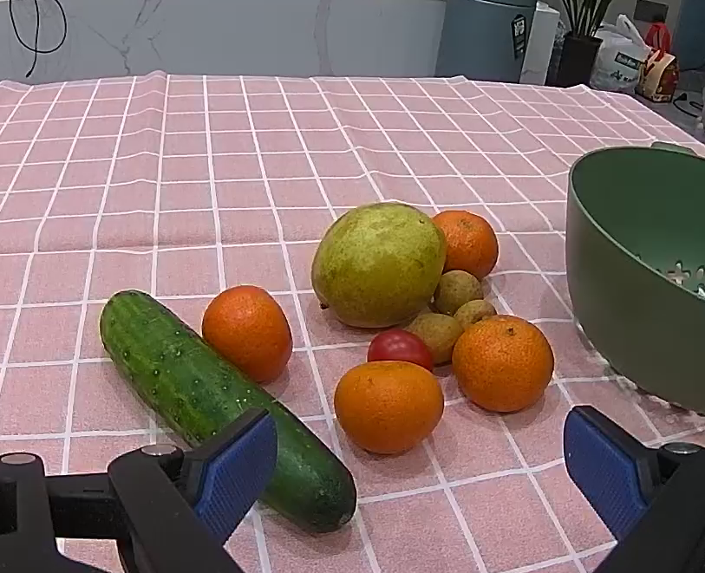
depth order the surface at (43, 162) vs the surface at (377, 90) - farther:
the surface at (377, 90)
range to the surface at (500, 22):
157.1 cm
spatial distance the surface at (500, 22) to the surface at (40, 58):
123.4 cm
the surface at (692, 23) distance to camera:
223.4 cm
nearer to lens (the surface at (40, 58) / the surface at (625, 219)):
the surface at (625, 219)
